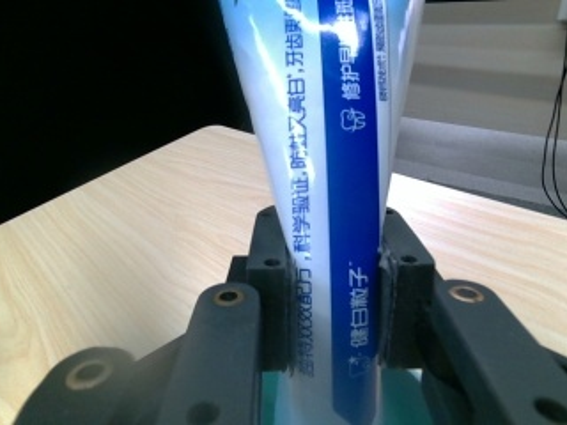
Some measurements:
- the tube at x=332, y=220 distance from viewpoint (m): 0.081
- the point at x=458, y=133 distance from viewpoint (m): 1.588
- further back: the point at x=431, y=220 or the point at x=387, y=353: point at x=431, y=220
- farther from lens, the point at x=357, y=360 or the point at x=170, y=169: point at x=170, y=169
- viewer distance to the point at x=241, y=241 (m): 0.350
